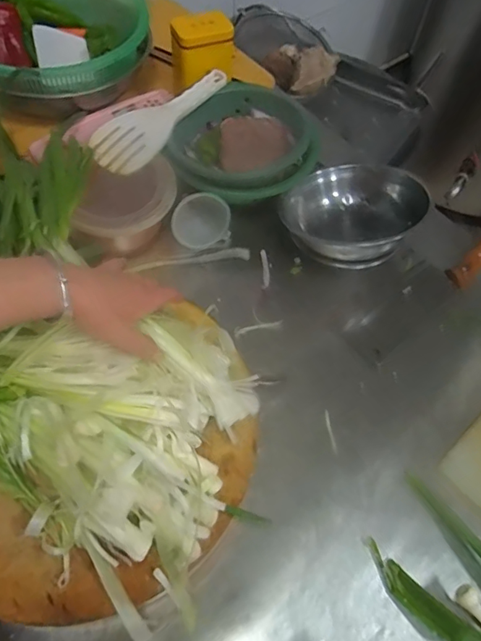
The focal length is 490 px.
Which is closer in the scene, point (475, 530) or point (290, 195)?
point (475, 530)

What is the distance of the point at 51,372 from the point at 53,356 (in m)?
0.01

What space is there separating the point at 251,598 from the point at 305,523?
0.09 meters

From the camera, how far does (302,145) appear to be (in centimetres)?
69.2

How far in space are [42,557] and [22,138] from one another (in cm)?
64.1

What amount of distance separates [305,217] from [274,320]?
16.7cm

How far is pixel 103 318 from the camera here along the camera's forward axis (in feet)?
1.34

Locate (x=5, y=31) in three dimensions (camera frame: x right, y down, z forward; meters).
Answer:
(-0.367, -0.452, 0.770)

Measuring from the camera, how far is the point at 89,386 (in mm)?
442

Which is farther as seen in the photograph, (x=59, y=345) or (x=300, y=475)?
(x=300, y=475)

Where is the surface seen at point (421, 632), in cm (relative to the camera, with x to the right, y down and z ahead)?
(18.1, 31.2, 49.3)

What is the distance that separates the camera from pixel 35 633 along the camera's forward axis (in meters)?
0.47

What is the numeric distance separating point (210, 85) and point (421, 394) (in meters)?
0.56

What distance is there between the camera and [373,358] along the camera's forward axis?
0.64 meters

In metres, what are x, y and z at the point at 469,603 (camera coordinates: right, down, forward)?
(0.222, 0.275, 0.478)

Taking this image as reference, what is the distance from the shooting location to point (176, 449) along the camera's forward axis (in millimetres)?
470

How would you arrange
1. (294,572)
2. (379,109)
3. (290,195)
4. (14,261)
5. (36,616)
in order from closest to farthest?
(14,261) → (36,616) → (294,572) → (290,195) → (379,109)

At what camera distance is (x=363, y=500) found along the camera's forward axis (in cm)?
55.4

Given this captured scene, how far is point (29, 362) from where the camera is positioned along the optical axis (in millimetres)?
446

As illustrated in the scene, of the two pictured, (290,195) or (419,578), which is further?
(290,195)

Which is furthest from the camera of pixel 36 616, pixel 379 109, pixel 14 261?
pixel 379 109

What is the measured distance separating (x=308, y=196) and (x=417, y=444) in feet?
1.26

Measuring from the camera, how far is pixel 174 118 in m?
0.72
